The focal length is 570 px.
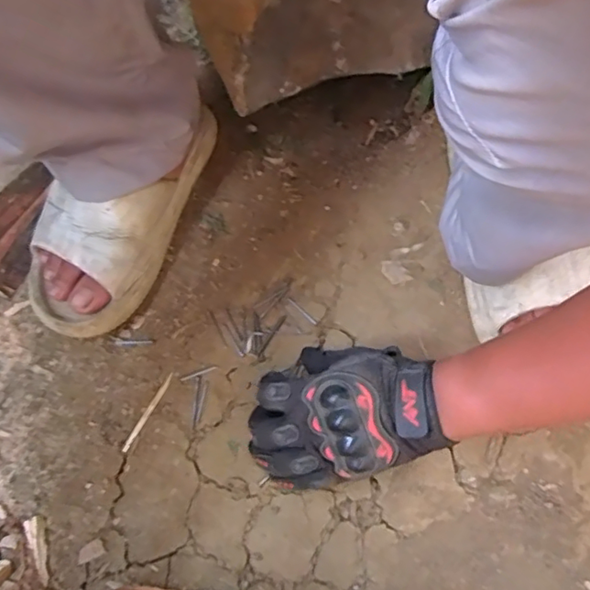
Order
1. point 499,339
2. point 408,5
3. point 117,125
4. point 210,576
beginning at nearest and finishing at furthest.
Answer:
point 499,339, point 117,125, point 210,576, point 408,5

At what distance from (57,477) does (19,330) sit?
0.507 ft

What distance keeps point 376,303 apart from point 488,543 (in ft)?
0.78

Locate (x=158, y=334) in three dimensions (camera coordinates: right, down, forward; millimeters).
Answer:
(-135, 40, 563)

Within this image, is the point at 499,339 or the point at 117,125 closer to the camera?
the point at 499,339

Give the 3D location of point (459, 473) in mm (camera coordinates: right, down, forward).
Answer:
(148, 160, 511)

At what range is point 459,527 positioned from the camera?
1.624ft

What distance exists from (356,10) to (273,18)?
81 millimetres

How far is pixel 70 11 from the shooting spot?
331mm

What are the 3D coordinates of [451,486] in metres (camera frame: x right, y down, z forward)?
(0.139, 0.171, 0.507)

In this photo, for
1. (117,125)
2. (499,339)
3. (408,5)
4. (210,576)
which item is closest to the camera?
(499,339)

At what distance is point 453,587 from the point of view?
1.581 feet

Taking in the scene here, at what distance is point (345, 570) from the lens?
486mm

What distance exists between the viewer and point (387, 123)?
2.098 ft

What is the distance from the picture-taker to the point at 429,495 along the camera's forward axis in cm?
50.5

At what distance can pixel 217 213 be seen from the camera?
606 millimetres

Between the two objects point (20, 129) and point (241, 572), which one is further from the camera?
point (241, 572)

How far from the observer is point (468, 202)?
1.423 feet

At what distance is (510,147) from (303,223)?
1.376 ft

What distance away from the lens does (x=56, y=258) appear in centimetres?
54.9

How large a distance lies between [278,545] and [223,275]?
26.1 cm

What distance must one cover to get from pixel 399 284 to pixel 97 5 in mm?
361

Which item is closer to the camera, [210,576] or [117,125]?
[117,125]
